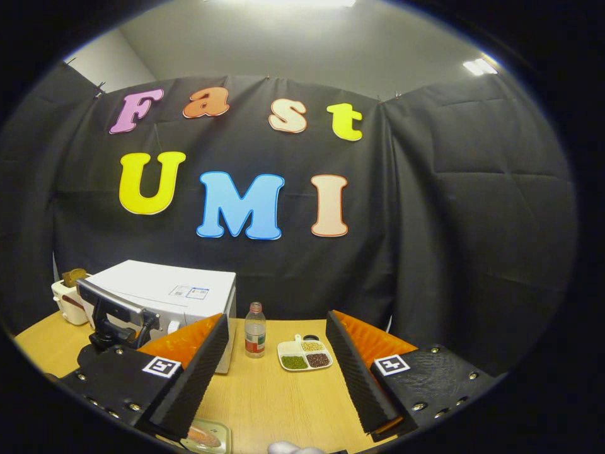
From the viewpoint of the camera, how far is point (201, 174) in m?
0.731

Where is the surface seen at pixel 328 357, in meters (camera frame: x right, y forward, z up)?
(0.091, 0.481, -0.436)

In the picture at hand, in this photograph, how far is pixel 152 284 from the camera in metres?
0.395

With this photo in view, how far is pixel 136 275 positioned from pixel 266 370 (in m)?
0.480

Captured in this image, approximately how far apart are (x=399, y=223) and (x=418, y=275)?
10.62 inches

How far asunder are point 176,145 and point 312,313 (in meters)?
1.040

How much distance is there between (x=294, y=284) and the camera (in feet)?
2.688

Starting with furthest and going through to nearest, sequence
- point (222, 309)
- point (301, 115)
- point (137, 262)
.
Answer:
1. point (301, 115)
2. point (137, 262)
3. point (222, 309)

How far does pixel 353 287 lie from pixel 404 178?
608 mm

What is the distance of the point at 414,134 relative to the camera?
2.597 feet

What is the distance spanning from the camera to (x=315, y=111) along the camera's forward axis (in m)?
0.881

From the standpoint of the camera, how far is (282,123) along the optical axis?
2.719ft

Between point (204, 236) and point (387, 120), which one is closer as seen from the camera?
point (204, 236)

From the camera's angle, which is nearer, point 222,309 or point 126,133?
point 222,309

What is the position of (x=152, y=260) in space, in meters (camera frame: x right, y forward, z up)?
(-0.633, 0.675, -0.163)

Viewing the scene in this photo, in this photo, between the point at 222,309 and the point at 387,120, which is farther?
the point at 387,120

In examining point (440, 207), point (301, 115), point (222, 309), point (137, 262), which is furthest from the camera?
point (301, 115)

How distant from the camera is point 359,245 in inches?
34.65

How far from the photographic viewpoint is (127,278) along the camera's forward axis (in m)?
0.388

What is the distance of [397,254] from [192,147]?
1.023 m

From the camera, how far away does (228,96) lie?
0.757 metres

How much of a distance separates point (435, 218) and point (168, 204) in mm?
1079

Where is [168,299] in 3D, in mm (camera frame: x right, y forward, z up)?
(-292, 350, -183)
